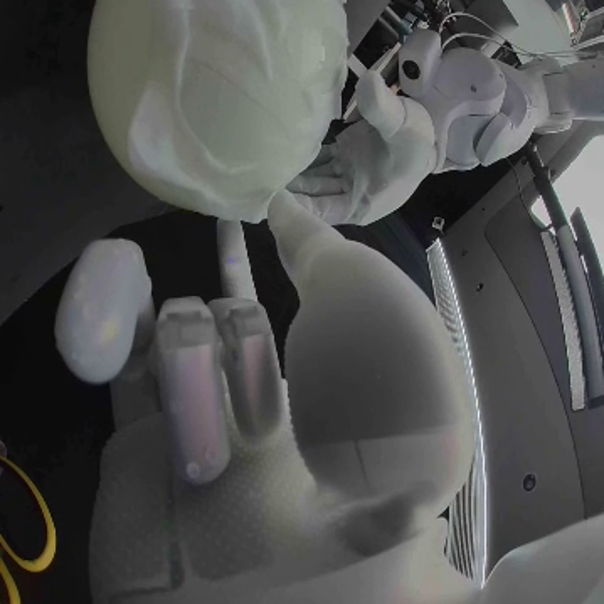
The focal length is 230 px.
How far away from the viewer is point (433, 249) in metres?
2.589

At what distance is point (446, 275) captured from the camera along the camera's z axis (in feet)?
7.068

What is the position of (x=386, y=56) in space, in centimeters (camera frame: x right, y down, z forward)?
(53.1, -115.7, 98.9)

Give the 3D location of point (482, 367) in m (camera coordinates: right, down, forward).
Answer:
(1.273, 0.394, 1.315)

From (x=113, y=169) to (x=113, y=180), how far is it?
0.52 inches

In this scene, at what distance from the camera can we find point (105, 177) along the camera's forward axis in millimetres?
159

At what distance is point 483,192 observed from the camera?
6.819ft

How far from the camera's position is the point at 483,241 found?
1837 millimetres

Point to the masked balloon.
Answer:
(217, 42)

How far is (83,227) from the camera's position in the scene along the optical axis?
0.166 m

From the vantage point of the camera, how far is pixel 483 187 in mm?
2054

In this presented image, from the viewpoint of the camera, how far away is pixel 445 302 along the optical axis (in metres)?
1.989
